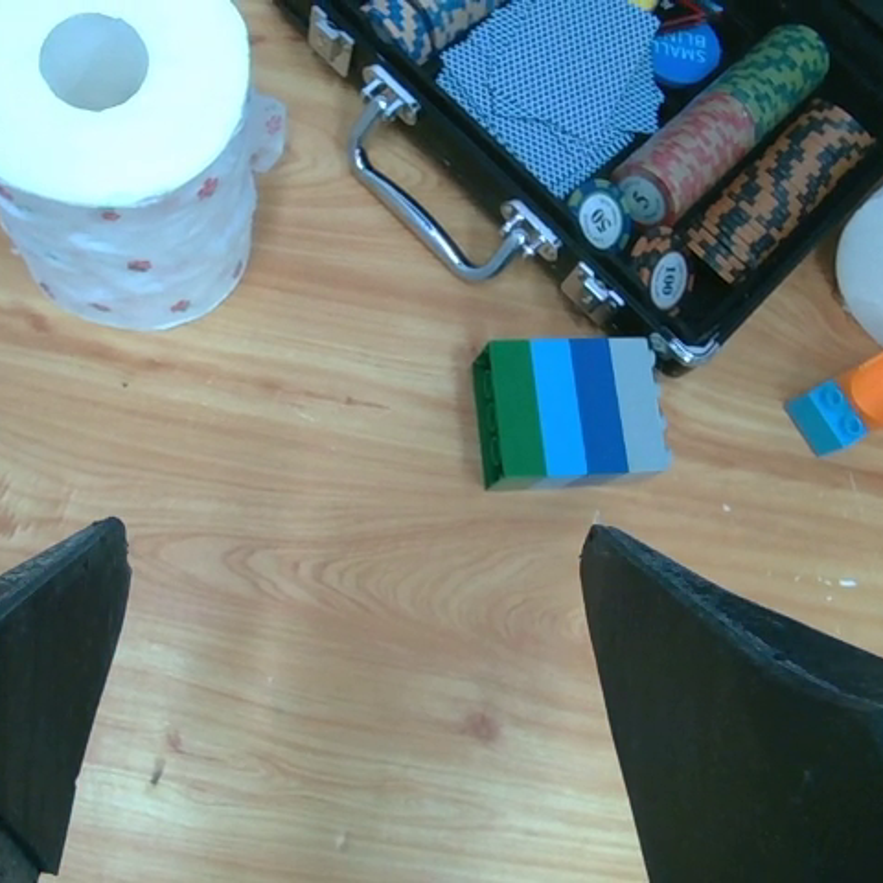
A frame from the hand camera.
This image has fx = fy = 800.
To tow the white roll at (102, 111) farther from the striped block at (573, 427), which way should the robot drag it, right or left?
left
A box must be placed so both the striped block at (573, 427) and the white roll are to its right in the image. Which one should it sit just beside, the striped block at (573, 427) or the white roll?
the white roll
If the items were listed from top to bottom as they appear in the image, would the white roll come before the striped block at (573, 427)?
yes
